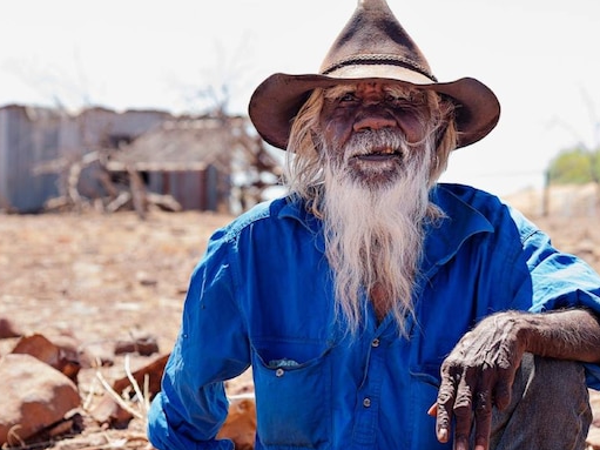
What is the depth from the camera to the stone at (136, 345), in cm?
531.2
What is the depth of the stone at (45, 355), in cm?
450.8
